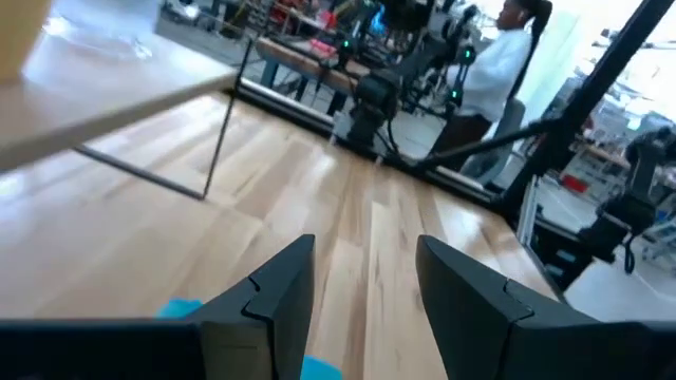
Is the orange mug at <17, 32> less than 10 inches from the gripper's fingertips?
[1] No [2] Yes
[2]
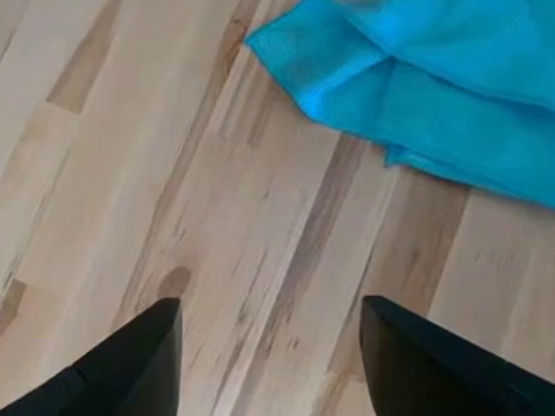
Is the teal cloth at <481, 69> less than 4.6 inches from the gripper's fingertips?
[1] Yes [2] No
[2]
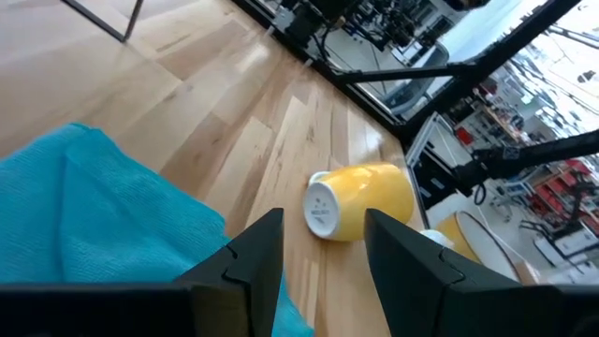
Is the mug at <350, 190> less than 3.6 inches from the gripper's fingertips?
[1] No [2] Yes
[1]
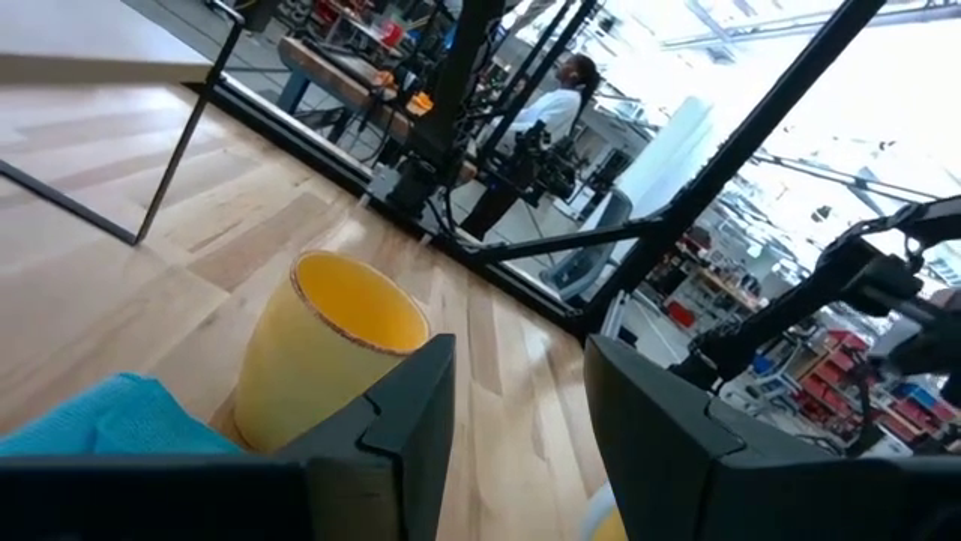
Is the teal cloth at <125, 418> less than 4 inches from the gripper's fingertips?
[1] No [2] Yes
[1]
